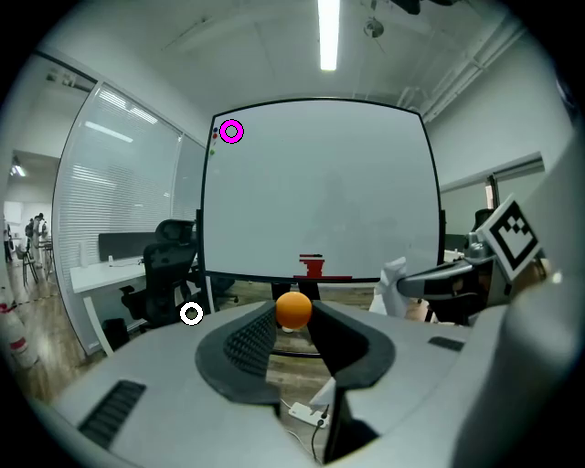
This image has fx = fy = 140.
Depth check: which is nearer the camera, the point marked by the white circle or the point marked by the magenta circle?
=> point marked by the magenta circle
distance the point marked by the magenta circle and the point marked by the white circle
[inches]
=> 81.5
